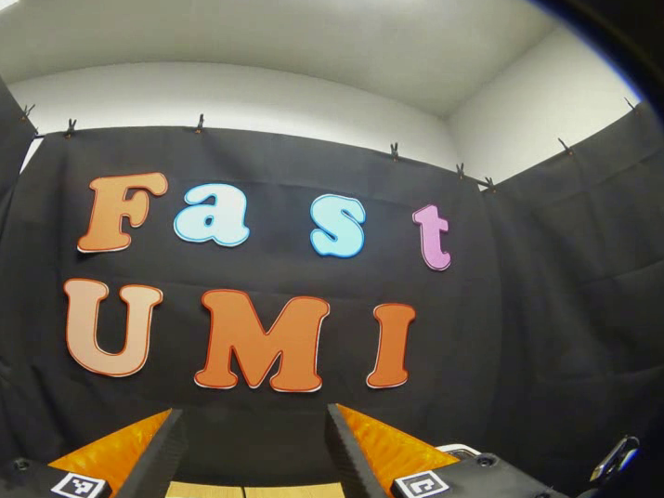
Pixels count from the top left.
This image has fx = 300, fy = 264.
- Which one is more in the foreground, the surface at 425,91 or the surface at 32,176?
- the surface at 32,176
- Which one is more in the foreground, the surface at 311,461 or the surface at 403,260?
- the surface at 311,461
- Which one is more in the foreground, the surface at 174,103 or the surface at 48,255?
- the surface at 48,255
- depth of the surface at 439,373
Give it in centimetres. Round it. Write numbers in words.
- eighty centimetres
